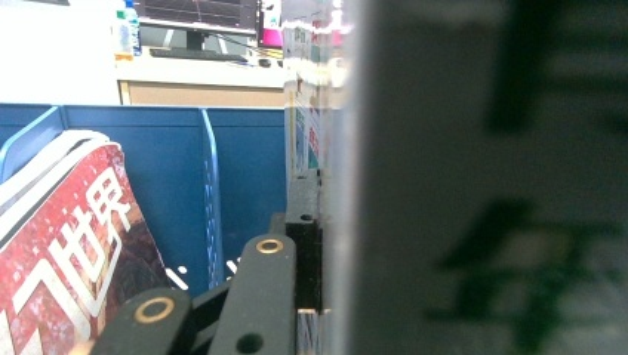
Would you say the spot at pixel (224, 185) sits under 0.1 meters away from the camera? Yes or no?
no
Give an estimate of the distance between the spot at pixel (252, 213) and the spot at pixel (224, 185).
approximately 3.6 centimeters
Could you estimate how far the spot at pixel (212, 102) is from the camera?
approximately 134.9 centimeters
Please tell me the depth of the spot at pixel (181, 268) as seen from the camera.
approximately 26.9 centimeters
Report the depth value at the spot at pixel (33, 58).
approximately 105.4 centimeters
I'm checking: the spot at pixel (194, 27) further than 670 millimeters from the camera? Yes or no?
yes
